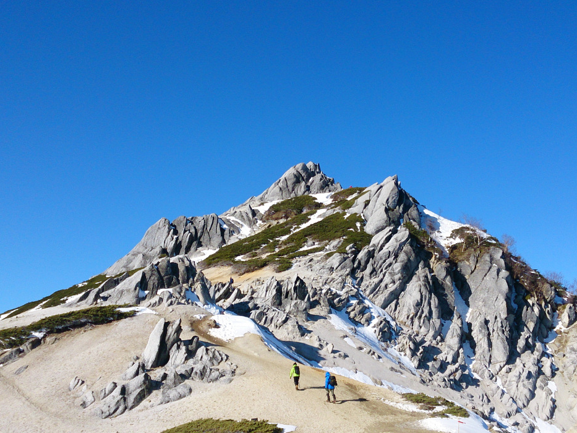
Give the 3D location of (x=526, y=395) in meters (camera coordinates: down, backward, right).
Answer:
(19.85, -50.12, 26.34)

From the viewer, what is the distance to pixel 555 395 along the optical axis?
1986 inches

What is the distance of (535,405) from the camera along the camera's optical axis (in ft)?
162

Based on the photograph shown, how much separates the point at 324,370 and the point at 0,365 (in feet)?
75.4

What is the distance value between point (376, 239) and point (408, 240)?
190 inches

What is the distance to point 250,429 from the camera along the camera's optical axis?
71.5 feet

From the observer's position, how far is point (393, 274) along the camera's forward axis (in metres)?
61.3

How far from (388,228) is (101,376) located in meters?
48.6

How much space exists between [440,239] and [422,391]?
124 feet

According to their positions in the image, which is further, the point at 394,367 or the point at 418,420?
the point at 394,367

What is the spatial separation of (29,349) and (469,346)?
4780 centimetres

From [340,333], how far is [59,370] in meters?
27.0

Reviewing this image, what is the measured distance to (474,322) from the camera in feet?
196

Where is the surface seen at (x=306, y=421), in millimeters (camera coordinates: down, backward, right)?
(10513, -23643, 934)

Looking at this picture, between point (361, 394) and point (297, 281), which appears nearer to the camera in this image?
point (361, 394)

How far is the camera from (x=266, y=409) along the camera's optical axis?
2506 centimetres

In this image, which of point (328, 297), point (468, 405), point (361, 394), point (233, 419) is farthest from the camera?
point (328, 297)

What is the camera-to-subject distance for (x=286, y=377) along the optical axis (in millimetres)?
30066

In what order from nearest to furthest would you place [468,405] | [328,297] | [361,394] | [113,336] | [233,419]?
[233,419] < [361,394] < [113,336] < [468,405] < [328,297]

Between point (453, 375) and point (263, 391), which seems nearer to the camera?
point (263, 391)

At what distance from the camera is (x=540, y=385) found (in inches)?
2035

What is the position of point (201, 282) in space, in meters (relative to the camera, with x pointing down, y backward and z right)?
(7.01, -49.30, -9.11)

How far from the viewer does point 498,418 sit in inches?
1827
